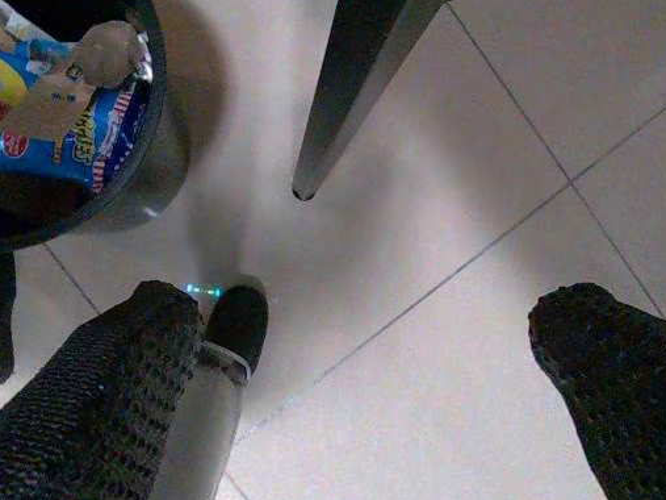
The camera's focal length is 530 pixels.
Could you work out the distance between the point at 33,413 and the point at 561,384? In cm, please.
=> Roughly 8.4cm in a straight line.
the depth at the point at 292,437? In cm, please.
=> Roughly 61.0cm.
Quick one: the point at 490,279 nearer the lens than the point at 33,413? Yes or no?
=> No.
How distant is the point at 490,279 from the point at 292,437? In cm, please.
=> Roughly 29.8cm in a straight line.
